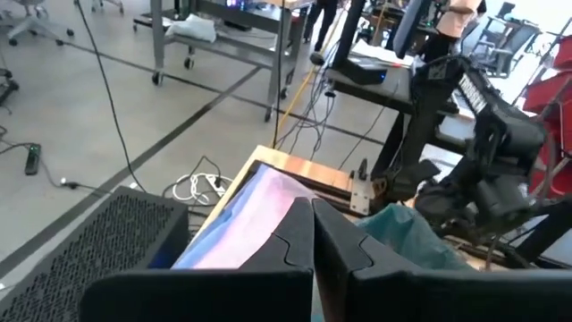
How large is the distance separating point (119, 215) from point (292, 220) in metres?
0.955

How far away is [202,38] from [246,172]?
2.766 metres

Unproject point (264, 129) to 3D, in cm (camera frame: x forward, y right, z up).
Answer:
(265.0, -21.4, 31.8)

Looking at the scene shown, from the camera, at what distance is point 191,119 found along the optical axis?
100.01 inches

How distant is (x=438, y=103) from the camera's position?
62.8 centimetres

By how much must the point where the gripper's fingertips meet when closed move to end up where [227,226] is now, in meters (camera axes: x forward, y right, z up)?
(0.527, -0.144, -0.118)

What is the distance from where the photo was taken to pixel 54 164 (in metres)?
1.794

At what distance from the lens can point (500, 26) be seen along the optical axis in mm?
3898

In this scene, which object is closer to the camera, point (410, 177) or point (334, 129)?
point (410, 177)

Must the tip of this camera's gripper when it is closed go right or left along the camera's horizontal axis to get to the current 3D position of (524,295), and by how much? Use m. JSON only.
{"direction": "right", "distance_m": 0.020}

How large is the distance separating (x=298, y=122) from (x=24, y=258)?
7.287ft

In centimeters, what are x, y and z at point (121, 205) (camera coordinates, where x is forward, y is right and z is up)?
(90.7, -52.8, -13.0)

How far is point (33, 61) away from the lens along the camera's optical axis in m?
2.781

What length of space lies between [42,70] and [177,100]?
1275 millimetres

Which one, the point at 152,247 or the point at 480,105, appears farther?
the point at 152,247

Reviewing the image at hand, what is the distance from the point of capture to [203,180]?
6.262ft

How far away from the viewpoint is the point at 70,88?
99.50 inches

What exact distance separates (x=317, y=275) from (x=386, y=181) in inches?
26.46

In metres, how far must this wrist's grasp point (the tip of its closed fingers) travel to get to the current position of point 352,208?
0.705

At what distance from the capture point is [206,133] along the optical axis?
7.882 ft

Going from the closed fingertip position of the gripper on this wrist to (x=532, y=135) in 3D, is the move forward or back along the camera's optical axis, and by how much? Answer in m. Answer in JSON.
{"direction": "forward", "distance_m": 0.303}

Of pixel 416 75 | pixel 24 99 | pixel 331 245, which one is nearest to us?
pixel 331 245

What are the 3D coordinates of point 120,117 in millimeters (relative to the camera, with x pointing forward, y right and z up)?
(2343, -1371, 379)

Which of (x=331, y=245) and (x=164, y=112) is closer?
(x=331, y=245)

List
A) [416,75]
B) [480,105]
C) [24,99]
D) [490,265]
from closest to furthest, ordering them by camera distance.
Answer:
[480,105] < [416,75] < [490,265] < [24,99]

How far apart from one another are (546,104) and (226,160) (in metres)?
2.351

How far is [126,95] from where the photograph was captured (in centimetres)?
263.2
